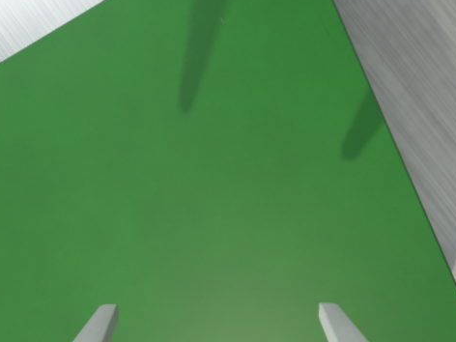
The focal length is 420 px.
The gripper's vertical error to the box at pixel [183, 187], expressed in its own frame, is 2.0 cm up.
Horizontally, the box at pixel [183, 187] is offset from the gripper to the left.
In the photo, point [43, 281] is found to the left of the gripper.
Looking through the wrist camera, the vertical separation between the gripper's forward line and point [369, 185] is 2.7 cm up.
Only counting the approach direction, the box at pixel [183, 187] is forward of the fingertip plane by 5.0 cm.
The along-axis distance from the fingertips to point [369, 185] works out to 3.5 cm.
